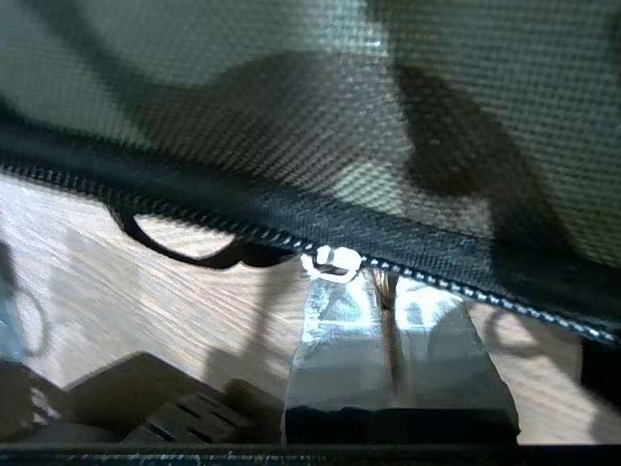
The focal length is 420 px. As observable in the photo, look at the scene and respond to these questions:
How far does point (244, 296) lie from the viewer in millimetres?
307

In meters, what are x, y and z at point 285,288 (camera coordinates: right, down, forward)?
(-0.016, 0.038, 0.286)

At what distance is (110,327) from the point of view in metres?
0.41

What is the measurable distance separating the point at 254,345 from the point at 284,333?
34 millimetres

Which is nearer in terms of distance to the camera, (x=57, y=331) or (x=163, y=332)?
(x=163, y=332)

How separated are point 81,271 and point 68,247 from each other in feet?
0.08

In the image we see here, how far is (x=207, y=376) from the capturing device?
358 mm

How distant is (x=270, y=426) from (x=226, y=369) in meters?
0.06

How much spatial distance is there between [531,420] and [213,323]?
0.756 ft

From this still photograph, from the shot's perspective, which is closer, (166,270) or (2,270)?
(166,270)

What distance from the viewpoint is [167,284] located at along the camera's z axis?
1.138ft

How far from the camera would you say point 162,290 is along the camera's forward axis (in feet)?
1.16

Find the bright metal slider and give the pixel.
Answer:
(331,262)

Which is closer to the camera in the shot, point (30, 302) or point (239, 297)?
point (239, 297)

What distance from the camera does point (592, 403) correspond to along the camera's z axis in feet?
0.68

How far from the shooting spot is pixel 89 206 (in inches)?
14.62

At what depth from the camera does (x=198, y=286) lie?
0.33 m

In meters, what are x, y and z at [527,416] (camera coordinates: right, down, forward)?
(0.123, 0.104, 0.226)
